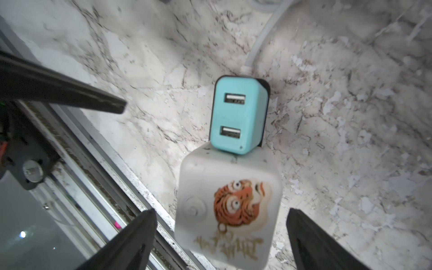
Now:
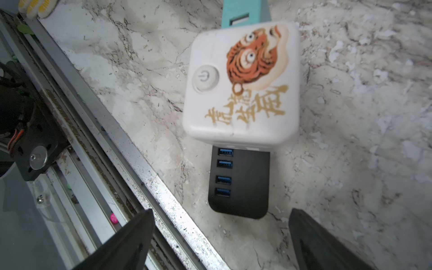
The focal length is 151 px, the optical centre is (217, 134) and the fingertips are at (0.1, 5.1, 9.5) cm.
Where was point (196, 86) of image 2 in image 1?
[186, 214]
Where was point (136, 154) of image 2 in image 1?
[130, 172]
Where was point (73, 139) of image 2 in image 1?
[63, 153]
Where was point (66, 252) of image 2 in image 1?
[81, 246]
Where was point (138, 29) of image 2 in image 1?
[114, 29]
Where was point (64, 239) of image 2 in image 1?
[77, 237]
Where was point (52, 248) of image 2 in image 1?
[69, 242]
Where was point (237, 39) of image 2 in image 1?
[225, 181]
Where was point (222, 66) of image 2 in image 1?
[209, 203]
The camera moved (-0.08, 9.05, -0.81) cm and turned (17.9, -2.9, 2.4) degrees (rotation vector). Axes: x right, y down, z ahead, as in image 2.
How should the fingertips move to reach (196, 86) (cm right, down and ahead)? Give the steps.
In image 1: (186, 214)
Lens distortion: small
Corrected for the turn = (186, 214) rotated by (-17.9, 2.9, -2.4) degrees = (192, 290)
Shift in y = 290 - 86 = 204 px
Pixels from centre = 290 - 134 = 156 px
Depth = (focal length · move down - pixels from centre · move ahead) / shift = (151 · 9.05 - 156 · (-0.81)) / 204 = (1366.55 - (-126.36)) / 204 = 1492.91 / 204 = 7.3 cm
Right of the camera ≈ -1.0 cm
Down from the camera ≈ -2.1 cm
Offset = (right, down, depth) - fingertips = (-1.0, -2.1, 7.3) - (0.1, 5.1, 9.5) = (-1.1, -7.2, -2.2) cm
Would closing now pinch that exact spot? no
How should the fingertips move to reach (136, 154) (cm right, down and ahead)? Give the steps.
In image 1: (130, 172)
Lens distortion: small
Corrected for the turn = (130, 172) rotated by (-17.9, 2.9, -2.4) degrees = (131, 230)
Shift in y = 230 - 154 = 76 px
Pixels from centre = 230 - 134 = 96 px
Depth = (focal length · move down - pixels from centre · move ahead) / shift = (151 · 9.05 - 96 · (-0.81)) / 76 = (1366.55 - (-77.76)) / 76 = 1444.31 / 76 = 19.0 cm
Right of the camera = (x - centre x) · depth / focal length = (136 - 217) · 19.0 / 151 = -10.2 cm
Down from the camera = (y - centre y) · depth / focal length = (154 - 134) · 19.0 / 151 = 2.5 cm
Offset = (right, down, depth) - fingertips = (-10.2, 2.5, 19.0) - (0.1, 5.1, 9.5) = (-10.3, -2.6, 9.5) cm
Would closing now pinch that exact spot? no
